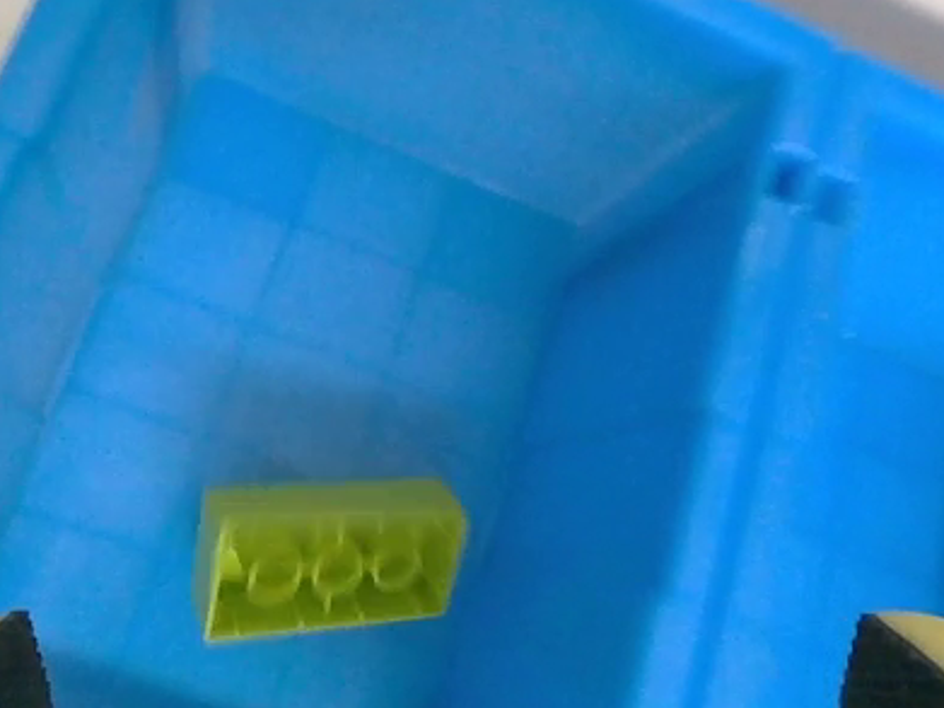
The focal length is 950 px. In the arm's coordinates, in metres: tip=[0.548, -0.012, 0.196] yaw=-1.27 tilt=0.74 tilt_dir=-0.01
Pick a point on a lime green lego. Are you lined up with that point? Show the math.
Lime green lego: pixel (295, 559)
Where the gripper would land if it went straight down: (280, 602)
Error right in the image ≈ 0.003 m
Error up in the image ≈ 0.010 m
Image right, in the arm's axes = (cos(yaw), sin(yaw)) = (cos(-1.27), sin(-1.27)) = (0.296, -0.955)
Image up, in the arm's axes = (-sin(yaw), cos(yaw)) = (0.955, 0.296)
Move = error right · image right + error up · image up = 0.003 · (0.296, -0.955) + 0.010 · (0.955, 0.296) = (0.010, 0.000) m
New position = tip + move = (0.548, -0.012) + (0.010, 0.000) = (0.558, -0.012) m
Distance to move = √(0.010² + 0.000²) = 0.010 m
Lined up (within 0.02 m)? 0.010 < 0.02, so yes
